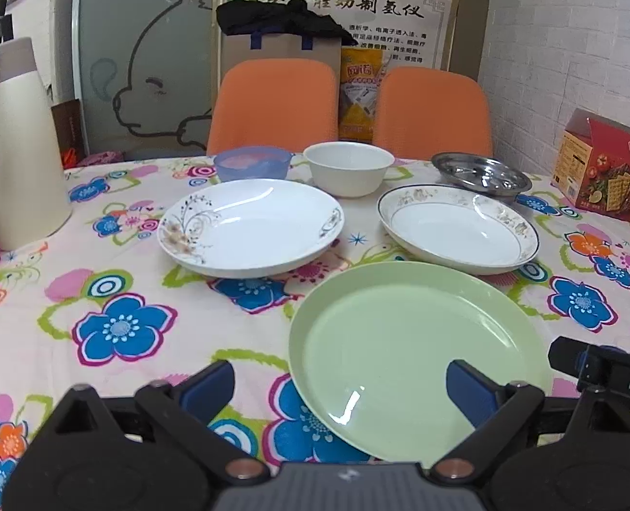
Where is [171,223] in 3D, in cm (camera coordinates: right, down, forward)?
(-14.8, -3.4, 34.8)

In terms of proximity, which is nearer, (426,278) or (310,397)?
(310,397)

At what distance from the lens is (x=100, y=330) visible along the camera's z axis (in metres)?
0.25

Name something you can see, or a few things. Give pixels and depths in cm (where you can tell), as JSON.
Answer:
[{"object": "gold-rimmed plate", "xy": [456, 229], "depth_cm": 39.6}, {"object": "blue bowl", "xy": [252, 162]}, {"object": "steel dish", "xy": [481, 179]}, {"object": "white floral plate", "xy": [250, 234], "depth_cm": 37.1}, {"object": "white bowl", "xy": [348, 169]}, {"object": "pale green plate", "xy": [418, 356], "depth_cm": 23.8}]

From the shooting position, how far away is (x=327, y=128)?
0.94 meters

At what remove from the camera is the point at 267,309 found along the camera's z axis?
0.909ft

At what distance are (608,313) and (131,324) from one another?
1.453ft

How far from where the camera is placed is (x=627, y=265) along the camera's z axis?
1.130 ft

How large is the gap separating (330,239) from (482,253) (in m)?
0.17

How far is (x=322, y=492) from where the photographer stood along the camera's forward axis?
5.1 cm

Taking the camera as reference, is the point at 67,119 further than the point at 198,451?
Yes

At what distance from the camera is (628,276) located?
32.4cm

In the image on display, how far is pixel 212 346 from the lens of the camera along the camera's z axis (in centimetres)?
24.3

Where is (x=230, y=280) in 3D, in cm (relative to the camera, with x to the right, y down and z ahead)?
(-7.5, 2.2, 30.9)

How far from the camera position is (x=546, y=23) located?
766 millimetres

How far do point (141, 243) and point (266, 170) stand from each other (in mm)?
170

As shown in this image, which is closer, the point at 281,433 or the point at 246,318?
the point at 281,433

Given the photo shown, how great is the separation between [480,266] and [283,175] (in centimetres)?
27.1
